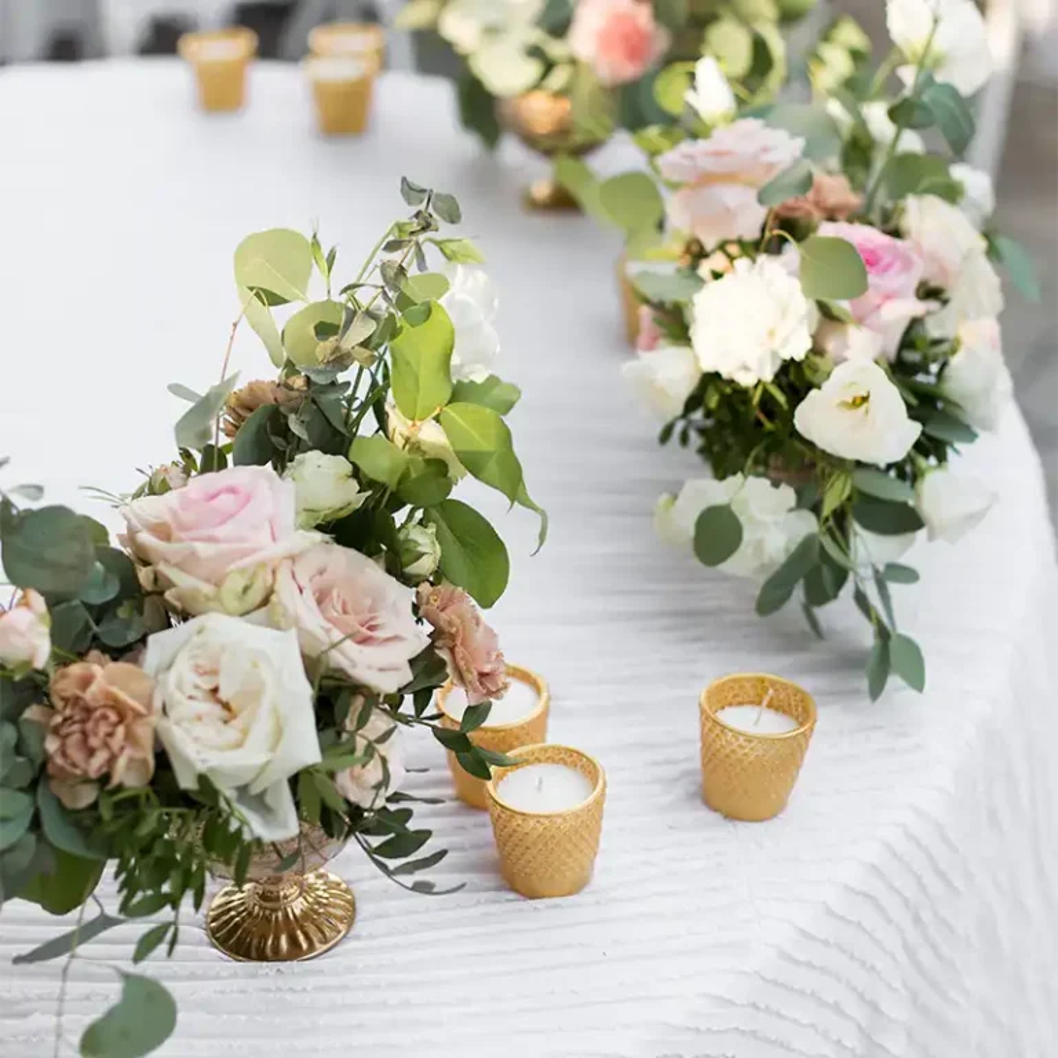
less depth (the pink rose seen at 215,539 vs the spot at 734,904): The pink rose seen at 215,539
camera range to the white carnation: 1.47 meters
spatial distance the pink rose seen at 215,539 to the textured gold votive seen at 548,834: 0.27 meters
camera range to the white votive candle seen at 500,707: 1.37 meters
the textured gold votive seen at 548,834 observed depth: 1.24 meters
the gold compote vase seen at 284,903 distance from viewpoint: 1.24 meters
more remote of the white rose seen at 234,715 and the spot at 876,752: The spot at 876,752
